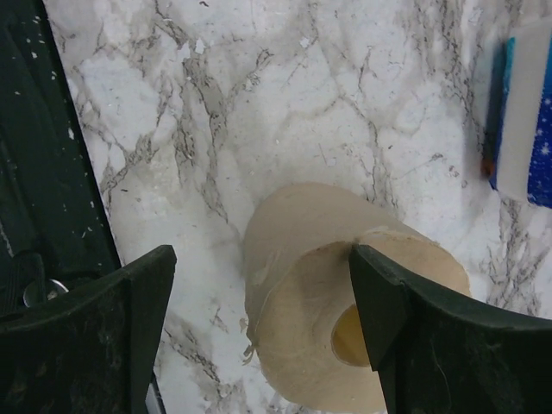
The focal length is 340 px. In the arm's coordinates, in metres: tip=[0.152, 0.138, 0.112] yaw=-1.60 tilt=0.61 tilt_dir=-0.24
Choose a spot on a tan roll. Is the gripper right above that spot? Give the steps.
Tan roll: pixel (344, 302)
Going straight down, the gripper lands at: (244, 193)
Gap right in the image: about 0.037 m
Gap up in the image: about -0.024 m
Image right, in the arm's axes = (cos(yaw), sin(yaw)) = (cos(-1.60), sin(-1.60)) = (-0.029, -1.000)
Image up, in the arm's axes = (-sin(yaw), cos(yaw)) = (1.000, -0.029)
Move = gap right * image right + gap up * image up = 0.037 * (-0.029, -1.000) + (-0.024) * (1.000, -0.029) = (-0.025, -0.036) m
Goal = tip + move = (0.152, 0.138) + (-0.025, -0.036) = (0.127, 0.102) m
Length of the move = sqrt((-0.025)^2 + (-0.036)^2) = 0.044 m
Lined up (within 0.02 m)? 0.044 >= 0.02, so no
